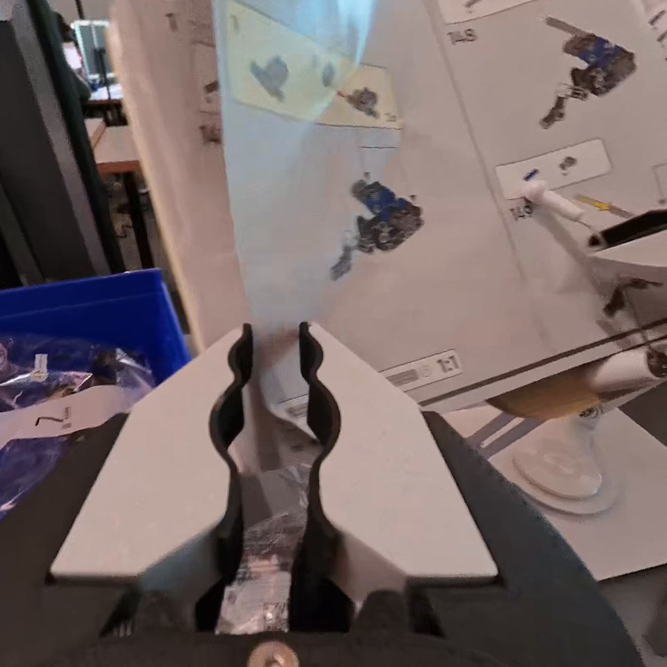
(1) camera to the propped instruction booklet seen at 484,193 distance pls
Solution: 211 mm.
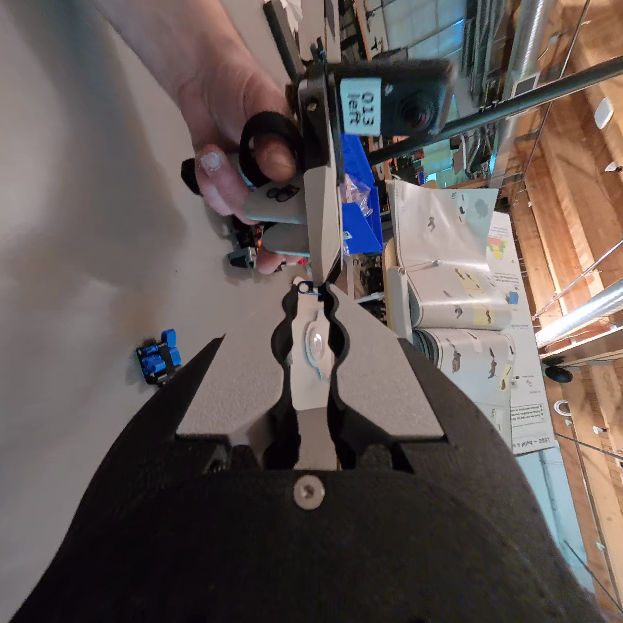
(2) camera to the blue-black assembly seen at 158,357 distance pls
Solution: 204 mm.
